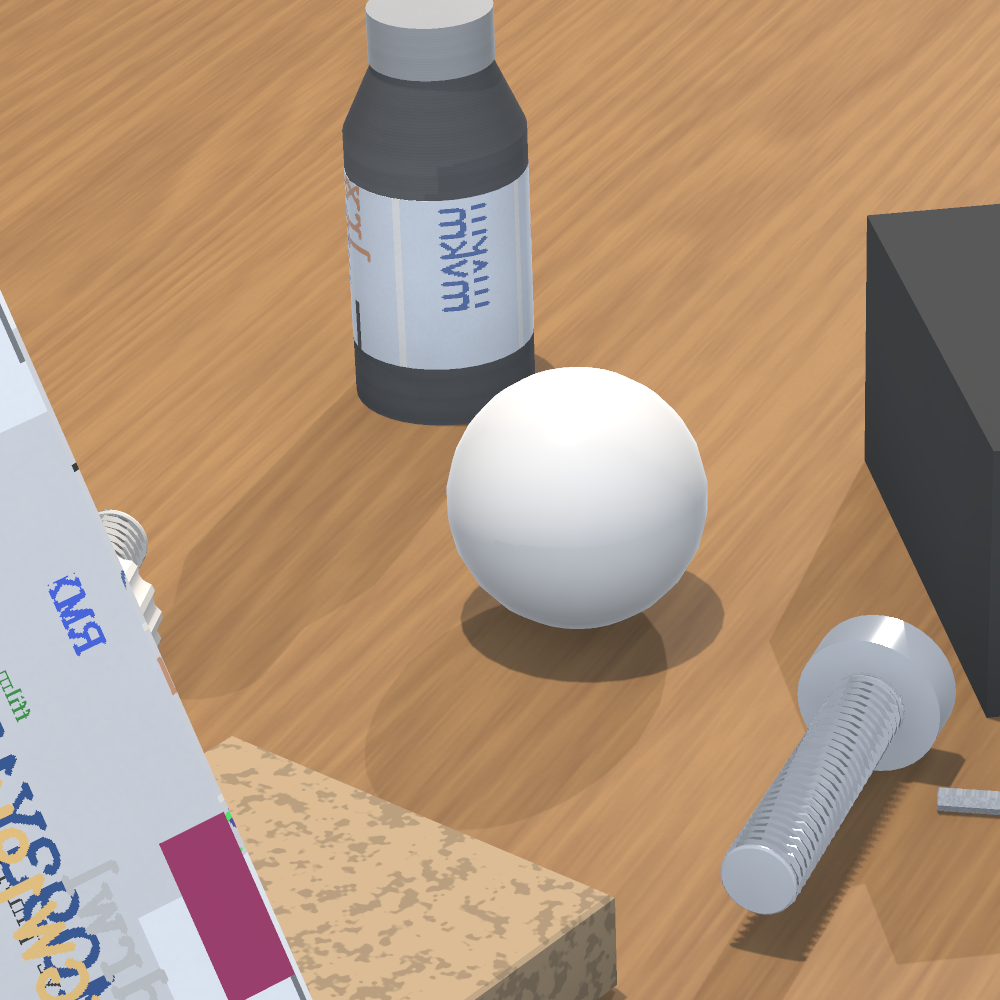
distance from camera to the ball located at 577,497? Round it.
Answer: Relative to the camera, the ball located at 577,497 sits at a depth of 34 inches.
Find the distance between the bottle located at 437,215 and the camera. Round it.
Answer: The camera is separated from the bottle located at 437,215 by 38 inches.
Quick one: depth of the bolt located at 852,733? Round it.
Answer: The bolt located at 852,733 lies at roughly 32 inches from the camera.
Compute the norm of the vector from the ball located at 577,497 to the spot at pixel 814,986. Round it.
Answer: The spot at pixel 814,986 lies at a distance from the ball located at 577,497 of about 5 inches.
